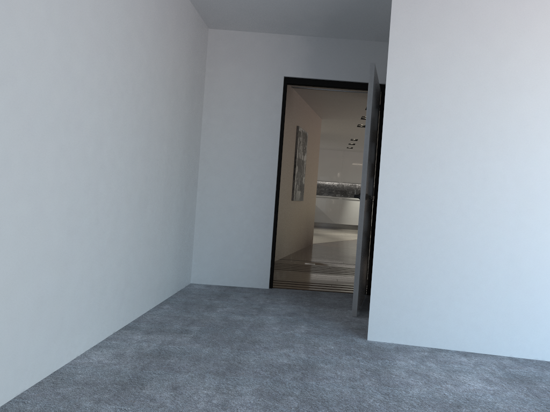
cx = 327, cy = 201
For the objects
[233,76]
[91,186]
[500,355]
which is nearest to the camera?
[91,186]

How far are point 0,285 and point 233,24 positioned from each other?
3314 millimetres

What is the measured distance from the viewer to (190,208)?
14.5ft

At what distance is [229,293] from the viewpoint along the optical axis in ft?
14.1

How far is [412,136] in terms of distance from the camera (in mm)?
3124

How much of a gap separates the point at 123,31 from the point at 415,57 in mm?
1809

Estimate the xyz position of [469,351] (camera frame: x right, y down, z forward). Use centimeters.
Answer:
(92, 98, 306)

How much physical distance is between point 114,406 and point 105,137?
142 cm

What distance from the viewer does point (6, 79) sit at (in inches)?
70.4

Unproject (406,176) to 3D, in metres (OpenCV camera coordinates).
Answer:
(0.53, -0.16, 3.13)

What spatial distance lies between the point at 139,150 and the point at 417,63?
75.7 inches

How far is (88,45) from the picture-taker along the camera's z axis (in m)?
2.37

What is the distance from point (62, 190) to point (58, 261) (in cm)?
34

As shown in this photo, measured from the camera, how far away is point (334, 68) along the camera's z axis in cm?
463

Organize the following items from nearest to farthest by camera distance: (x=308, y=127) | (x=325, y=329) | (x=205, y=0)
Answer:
(x=325, y=329) < (x=205, y=0) < (x=308, y=127)

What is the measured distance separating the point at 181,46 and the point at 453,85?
2.20 metres

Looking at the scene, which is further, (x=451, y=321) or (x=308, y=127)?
(x=308, y=127)

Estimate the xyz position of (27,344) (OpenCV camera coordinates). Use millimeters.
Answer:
(-1294, 620, 2042)

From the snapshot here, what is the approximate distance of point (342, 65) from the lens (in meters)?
4.63

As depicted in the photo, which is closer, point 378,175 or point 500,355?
point 500,355

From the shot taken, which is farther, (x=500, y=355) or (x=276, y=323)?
(x=276, y=323)

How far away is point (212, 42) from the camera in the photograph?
4.62m

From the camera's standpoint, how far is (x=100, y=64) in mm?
2504
